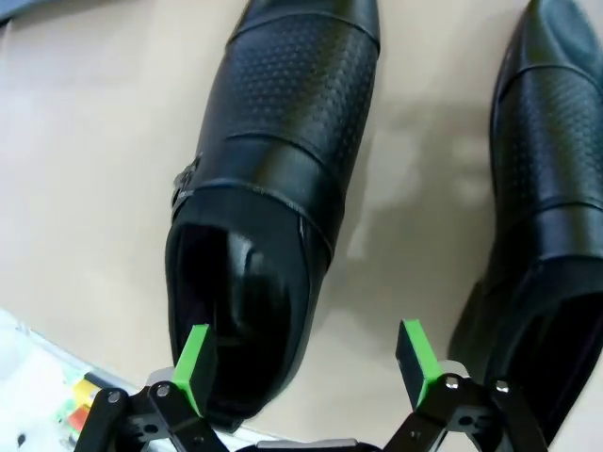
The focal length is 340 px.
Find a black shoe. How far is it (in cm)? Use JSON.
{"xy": [260, 197], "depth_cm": 12.0}
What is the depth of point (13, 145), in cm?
25.5
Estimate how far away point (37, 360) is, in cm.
50.0
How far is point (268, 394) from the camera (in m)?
0.153
